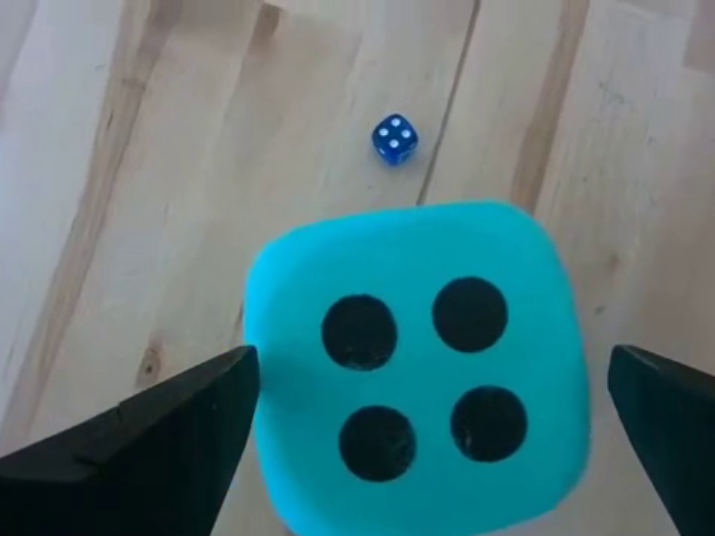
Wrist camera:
If this picture were rotated 90 degrees counterclockwise, which of the teal die at (412,331) or the tiny blue die at (395,135) would be further left?
=> The tiny blue die.
If someone denied that the tiny blue die at (395,135) is farther from the camera than the teal die at (412,331), would they be right or wrong?
=> Wrong.
